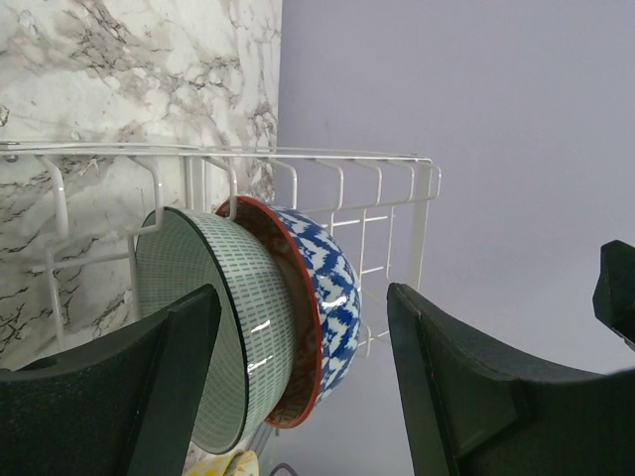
How much further along its pointing direction must the tool tip go to reach the level of the patterned bowl at (320, 277)?
0.4in.
For alignment with the patterned bowl at (320, 277), what lateral step should the arm take?
Right by 0.3in.
